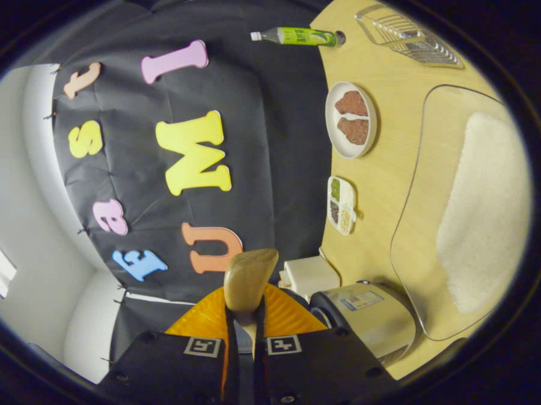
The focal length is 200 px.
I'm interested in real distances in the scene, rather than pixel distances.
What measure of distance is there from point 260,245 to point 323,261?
29.4 centimetres

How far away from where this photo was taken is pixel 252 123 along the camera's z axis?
63.0 centimetres

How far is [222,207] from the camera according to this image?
0.75 m

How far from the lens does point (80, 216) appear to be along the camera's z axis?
0.66m

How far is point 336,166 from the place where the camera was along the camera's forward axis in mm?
589

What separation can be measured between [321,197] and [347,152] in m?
0.31

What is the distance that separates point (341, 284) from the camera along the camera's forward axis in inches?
21.69

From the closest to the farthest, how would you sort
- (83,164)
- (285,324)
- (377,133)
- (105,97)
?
(285,324) → (377,133) → (105,97) → (83,164)

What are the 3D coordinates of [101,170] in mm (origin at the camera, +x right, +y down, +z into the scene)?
(-762, -180, 614)

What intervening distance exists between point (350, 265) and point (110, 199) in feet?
3.37

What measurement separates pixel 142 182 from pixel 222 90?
0.54 meters

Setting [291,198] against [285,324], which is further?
[291,198]

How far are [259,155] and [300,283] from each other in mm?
505

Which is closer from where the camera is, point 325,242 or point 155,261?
point 325,242

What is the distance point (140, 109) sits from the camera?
547 millimetres

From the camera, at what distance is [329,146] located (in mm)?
678

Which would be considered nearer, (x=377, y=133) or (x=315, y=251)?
(x=377, y=133)

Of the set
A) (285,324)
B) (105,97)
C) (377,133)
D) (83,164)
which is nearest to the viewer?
(285,324)

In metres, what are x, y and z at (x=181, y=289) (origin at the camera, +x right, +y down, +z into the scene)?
(-0.469, 0.548, 0.873)

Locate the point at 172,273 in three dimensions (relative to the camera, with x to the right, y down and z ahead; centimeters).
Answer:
(-50.1, 42.9, 84.6)

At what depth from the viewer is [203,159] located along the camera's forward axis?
67.9 cm

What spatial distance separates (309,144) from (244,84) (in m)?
0.34

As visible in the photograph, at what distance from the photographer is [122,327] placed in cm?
63.0
